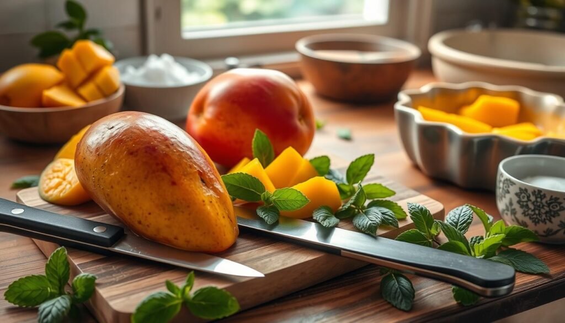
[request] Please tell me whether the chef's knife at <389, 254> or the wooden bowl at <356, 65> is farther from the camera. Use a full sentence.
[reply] Of the chef's knife at <389, 254> and the wooden bowl at <356, 65>, the more remote from the camera is the wooden bowl.
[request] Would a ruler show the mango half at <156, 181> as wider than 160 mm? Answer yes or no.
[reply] No
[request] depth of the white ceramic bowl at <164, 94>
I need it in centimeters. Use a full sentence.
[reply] The white ceramic bowl at <164, 94> has a depth from the camera of 108 cm.
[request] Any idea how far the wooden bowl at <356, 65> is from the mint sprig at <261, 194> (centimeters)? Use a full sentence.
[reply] The distance separating the wooden bowl at <356, 65> and the mint sprig at <261, 194> is roughly 41 cm.
